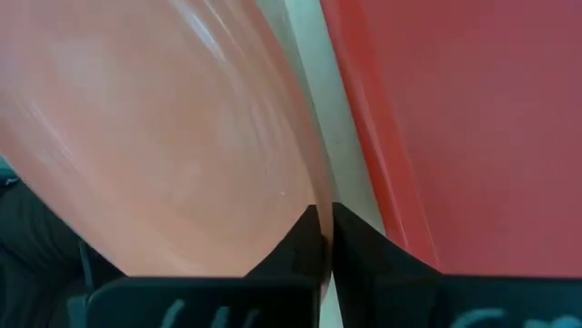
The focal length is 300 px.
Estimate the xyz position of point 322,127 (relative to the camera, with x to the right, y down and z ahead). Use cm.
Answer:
(2.0, -2.6, 19.9)

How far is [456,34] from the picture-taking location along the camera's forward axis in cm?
15.9

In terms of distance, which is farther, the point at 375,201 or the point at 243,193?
the point at 375,201

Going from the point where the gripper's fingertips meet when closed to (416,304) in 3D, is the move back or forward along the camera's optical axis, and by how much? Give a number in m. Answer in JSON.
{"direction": "back", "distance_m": 0.069}

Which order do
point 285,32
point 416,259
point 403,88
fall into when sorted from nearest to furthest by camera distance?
point 416,259
point 403,88
point 285,32

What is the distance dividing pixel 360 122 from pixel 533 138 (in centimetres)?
8.6

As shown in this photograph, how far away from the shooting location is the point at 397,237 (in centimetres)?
16.4

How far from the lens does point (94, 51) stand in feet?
0.47

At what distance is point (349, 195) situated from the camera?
193 millimetres

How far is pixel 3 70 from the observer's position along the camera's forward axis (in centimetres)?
15.7

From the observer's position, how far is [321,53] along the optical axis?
0.20 m

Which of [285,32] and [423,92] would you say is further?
[285,32]

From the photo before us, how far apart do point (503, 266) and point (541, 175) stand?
0.162 ft

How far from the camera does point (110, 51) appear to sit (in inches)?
5.56

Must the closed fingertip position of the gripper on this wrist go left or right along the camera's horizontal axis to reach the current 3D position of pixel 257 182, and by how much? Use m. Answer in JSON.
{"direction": "left", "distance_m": 0.027}

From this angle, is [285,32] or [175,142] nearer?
[175,142]

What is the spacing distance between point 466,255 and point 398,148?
2.61 inches

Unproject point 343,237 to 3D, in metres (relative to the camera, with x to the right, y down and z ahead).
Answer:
(0.013, 0.019, 0.078)

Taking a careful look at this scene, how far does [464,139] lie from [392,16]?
87 millimetres

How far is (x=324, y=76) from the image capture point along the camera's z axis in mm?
199

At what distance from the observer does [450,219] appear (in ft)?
0.52

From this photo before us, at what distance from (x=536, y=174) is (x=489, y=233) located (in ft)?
0.12

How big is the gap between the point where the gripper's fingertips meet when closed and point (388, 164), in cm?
7.5

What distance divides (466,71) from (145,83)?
0.542ft

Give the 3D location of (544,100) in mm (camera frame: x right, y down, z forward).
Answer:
(125, -32, 144)

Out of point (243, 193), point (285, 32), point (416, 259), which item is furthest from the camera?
point (285, 32)

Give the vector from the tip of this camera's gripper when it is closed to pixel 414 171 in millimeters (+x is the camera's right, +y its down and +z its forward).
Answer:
(58, -15, 56)
